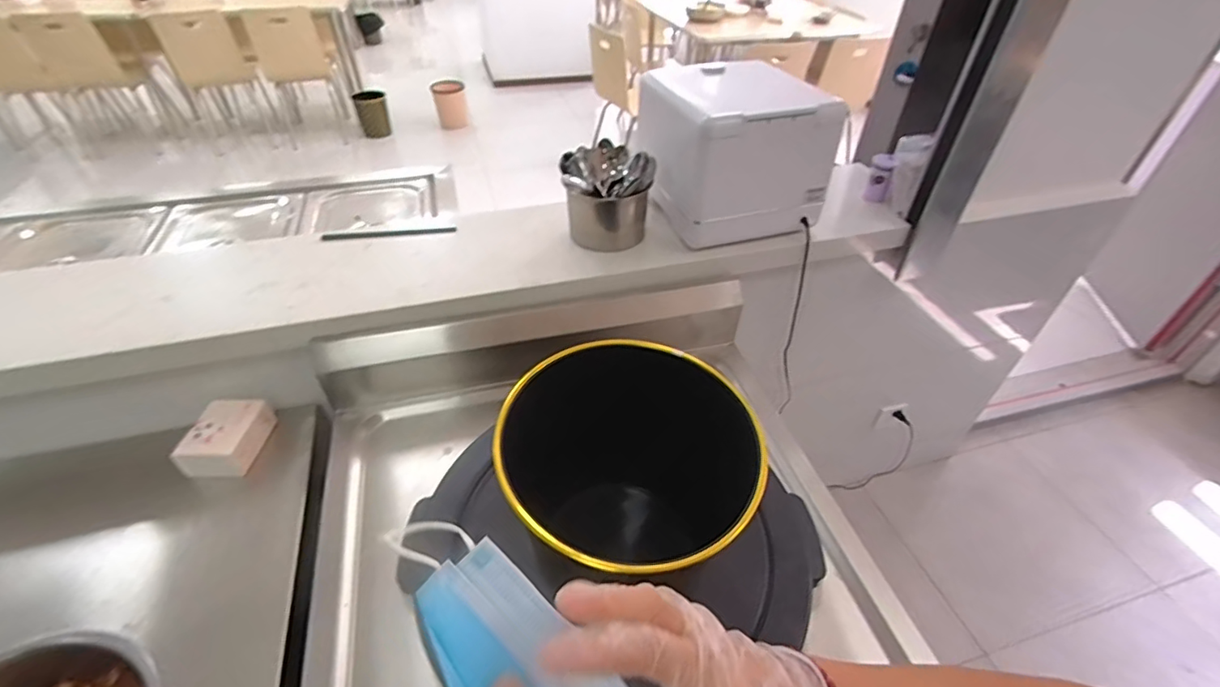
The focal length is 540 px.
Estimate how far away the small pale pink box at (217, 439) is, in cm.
79.3
